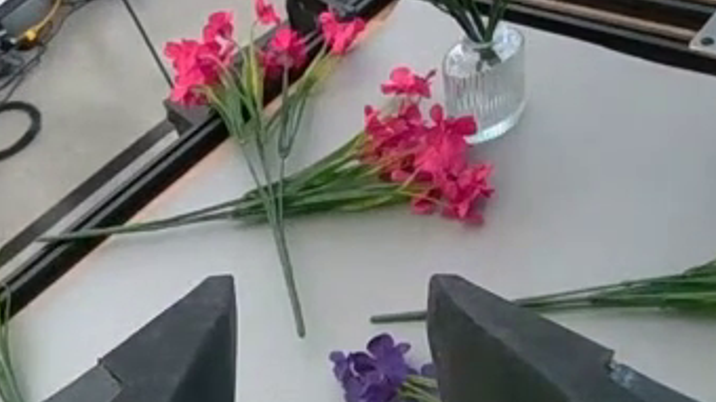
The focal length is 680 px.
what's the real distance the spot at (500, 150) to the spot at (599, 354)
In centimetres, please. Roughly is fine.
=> 46 cm
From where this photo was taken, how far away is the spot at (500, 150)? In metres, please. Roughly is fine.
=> 0.53 m
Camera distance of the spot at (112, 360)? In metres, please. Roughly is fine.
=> 0.07 m
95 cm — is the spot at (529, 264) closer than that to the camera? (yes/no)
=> yes
